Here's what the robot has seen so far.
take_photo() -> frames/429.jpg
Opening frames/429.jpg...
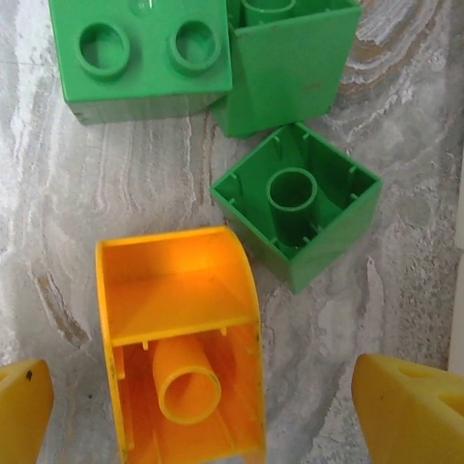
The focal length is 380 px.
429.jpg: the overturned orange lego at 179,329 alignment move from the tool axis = 0.5 cm to the left and 2.3 cm up.
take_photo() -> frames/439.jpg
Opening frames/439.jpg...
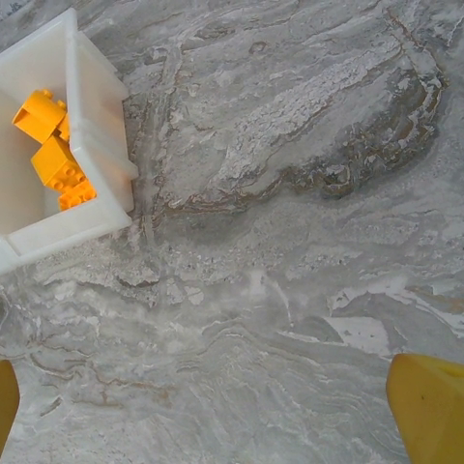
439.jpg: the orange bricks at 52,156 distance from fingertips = 28.6 cm.
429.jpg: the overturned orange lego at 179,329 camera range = 7.4 cm.
